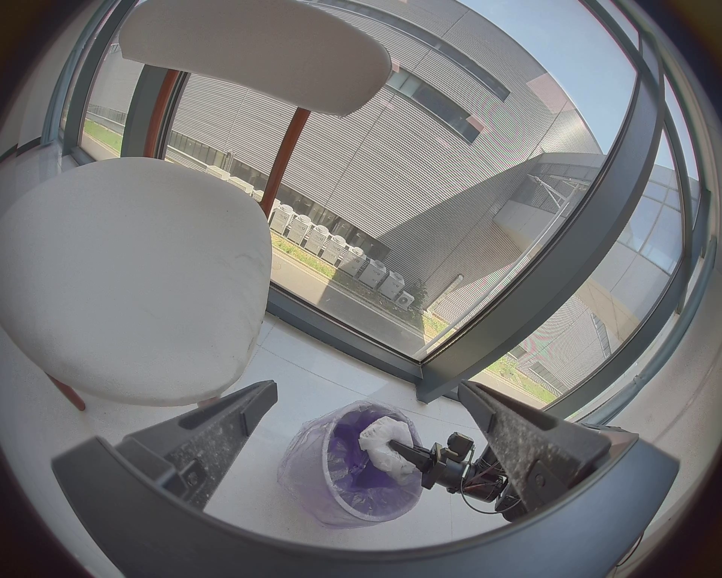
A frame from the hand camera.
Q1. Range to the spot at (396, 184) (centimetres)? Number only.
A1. 49.3

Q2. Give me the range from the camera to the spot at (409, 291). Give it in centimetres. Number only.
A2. 66.5

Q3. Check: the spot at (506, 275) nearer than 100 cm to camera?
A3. Yep.

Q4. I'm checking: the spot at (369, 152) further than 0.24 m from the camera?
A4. Yep.

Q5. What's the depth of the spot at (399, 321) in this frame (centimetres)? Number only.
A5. 74.0

